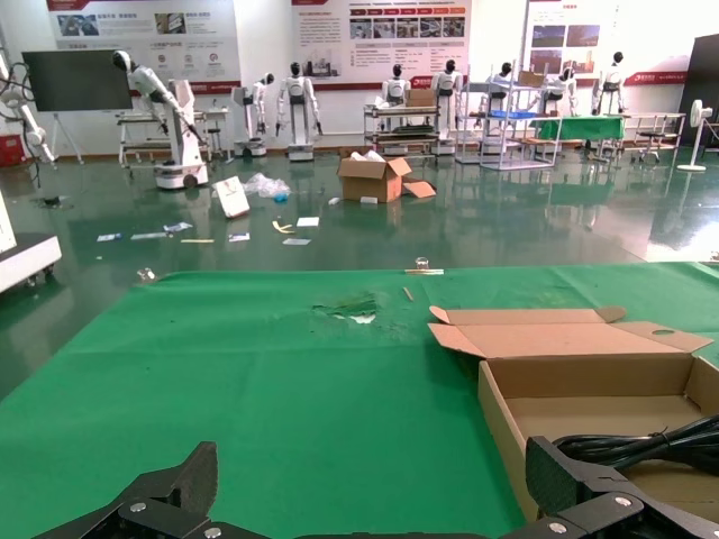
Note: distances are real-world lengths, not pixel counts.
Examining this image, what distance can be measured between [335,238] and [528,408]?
284.9cm

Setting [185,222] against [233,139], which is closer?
[185,222]

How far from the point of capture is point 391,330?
2.005 ft

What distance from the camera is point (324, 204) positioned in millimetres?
4074

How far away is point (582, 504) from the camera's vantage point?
0.354 feet

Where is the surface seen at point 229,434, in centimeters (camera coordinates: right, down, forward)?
(-12.3, 16.2, 42.5)

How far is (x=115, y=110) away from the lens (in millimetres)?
5425

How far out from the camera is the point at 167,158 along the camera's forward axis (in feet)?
17.255

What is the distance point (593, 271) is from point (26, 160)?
669.4cm

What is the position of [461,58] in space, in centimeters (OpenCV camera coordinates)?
(129.1, -257.0, 540.2)

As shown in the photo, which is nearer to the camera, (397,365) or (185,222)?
(397,365)

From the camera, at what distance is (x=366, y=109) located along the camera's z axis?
5547 mm

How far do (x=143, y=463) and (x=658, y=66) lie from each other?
22.917 ft

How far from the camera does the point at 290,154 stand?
584.9 cm

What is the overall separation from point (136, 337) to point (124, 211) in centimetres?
379.7

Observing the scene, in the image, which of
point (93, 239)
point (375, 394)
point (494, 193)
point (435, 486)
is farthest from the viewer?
point (494, 193)

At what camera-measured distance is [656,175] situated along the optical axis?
4.846 metres

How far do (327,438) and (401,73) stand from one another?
18.593ft

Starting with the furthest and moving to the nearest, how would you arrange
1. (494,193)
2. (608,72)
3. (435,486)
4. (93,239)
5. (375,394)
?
(608,72)
(494,193)
(93,239)
(375,394)
(435,486)

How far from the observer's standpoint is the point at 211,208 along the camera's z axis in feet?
13.386

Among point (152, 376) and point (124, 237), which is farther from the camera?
point (124, 237)

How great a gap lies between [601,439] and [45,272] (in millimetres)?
3157

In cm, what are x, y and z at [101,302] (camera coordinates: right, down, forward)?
(-135.9, 18.8, 233.3)
